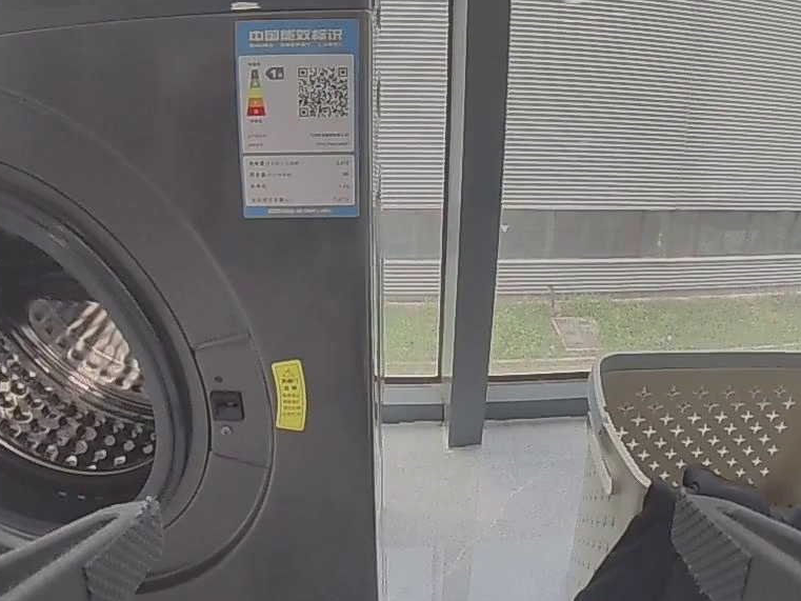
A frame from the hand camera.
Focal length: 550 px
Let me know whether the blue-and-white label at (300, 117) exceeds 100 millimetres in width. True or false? false
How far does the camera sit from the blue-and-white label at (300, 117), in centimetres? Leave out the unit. 28.7
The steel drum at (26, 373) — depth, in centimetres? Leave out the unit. 45.3
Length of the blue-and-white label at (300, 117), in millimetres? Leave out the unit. 109
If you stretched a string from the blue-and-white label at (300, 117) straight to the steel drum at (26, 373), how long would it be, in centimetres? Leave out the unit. 40.0
